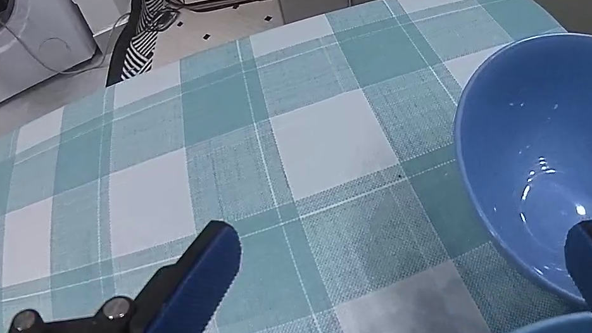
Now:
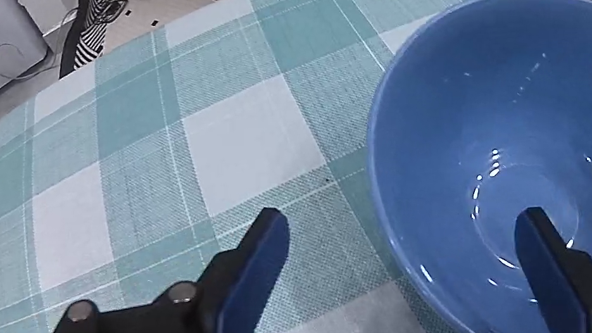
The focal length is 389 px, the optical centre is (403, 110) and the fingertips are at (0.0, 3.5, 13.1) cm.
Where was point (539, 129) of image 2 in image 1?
[574, 145]
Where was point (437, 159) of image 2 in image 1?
[498, 158]
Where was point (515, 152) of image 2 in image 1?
[554, 162]
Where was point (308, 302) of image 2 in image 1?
[379, 274]
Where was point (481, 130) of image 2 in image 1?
[530, 142]
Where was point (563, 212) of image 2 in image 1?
[589, 210]
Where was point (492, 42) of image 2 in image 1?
[543, 72]
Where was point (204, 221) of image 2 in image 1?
[289, 204]
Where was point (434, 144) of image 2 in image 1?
[496, 146]
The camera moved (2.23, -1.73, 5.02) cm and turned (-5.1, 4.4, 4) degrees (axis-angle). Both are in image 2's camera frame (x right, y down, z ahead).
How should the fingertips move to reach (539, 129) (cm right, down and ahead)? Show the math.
Match in image 1: (574, 145)
Lens distortion: large, but it mostly cancels out here
With the camera's turn undone = (574, 145) rotated by (5.1, -4.4, -4) degrees = (540, 99)
Parallax in y = 99 - 129 = -30 px
Pixels from centre = 99 - 110 = -11 px
Depth = (focal length * move down - pixels from centre * move ahead) / parallax = (389 * (-1.73) - (-11) * 5.02) / (-30) = (-672.97 - (-55.22)) / (-30) = -617.75 / (-30) = 20.6 cm
Right of the camera ≈ 7.5 cm
Down from the camera ≈ 1.1 cm
From the fingertips = (right, down, depth) - fingertips = (7.5, 1.1, 20.6) - (0.0, 3.5, 13.1) = (7.5, -2.4, 7.5) cm
Between the fingers? no
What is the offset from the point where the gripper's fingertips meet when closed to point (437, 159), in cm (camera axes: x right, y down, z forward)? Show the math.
Match in image 1: (498, 158)
Lens distortion: small
With the camera's turn undone = (498, 158) rotated by (5.1, -4.4, -4) degrees = (468, 117)
Parallax in y = 117 - 159 = -42 px
Pixels from centre = 117 - 110 = 7 px
Depth = (focal length * move down - pixels from centre * move ahead) / parallax = (389 * (-1.73) - 7 * 5.02) / (-42) = (-672.97 - 35.14) / (-42) = -708.11 / (-42) = 16.9 cm
Right of the camera = (x - centre x) * depth / focal length = (437 - 403) * 16.9 / 389 = 1.5 cm
Down from the camera = (y - centre y) * depth / focal length = (159 - 110) * 16.9 / 389 = 2.1 cm
From the fingertips = (right, down, depth) - fingertips = (1.5, 2.1, 16.9) - (0.0, 3.5, 13.1) = (1.5, -1.4, 3.8) cm
Between the fingers? no
